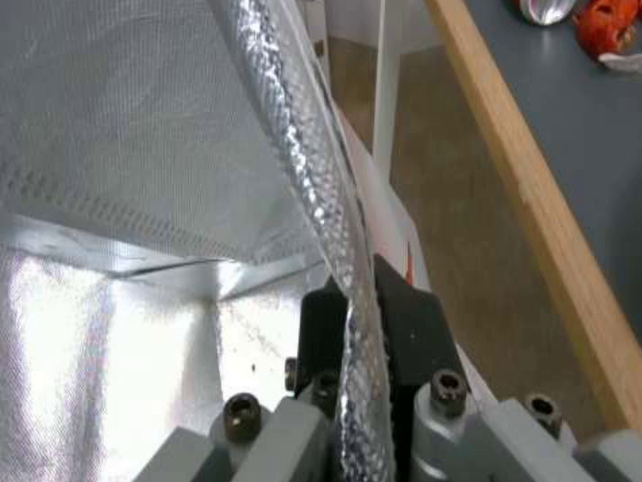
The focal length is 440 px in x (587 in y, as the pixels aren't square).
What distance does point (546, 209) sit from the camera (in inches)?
13.34

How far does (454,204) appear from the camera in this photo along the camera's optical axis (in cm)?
125.4

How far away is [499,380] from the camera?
101.3cm

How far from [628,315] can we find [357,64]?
1390 millimetres

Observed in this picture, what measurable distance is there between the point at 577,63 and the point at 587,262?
0.176 m

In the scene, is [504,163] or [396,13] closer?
[504,163]

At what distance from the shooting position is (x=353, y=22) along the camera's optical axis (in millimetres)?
1592

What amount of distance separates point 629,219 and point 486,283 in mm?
836

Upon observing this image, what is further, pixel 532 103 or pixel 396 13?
pixel 396 13

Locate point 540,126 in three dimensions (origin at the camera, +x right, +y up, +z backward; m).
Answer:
(0.192, 0.075, -0.381)

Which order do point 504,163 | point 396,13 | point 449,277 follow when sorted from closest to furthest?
point 504,163 < point 396,13 < point 449,277

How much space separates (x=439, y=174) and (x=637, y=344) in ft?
3.475

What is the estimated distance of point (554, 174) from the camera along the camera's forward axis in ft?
1.163

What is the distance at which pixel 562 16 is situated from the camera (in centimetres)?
41.6

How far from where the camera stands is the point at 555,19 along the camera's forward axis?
1.370 ft

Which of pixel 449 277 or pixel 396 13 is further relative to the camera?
pixel 449 277

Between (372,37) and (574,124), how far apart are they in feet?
4.337

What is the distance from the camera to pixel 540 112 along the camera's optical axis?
1.278ft

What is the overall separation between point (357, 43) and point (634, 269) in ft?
4.733

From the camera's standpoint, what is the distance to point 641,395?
26.3 cm

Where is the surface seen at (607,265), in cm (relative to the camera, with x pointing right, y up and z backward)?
(20.6, -1.3, -31.0)

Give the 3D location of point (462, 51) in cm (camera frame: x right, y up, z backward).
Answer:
(14.2, 14.2, -44.1)

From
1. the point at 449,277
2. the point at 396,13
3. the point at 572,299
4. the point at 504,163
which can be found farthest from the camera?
the point at 449,277
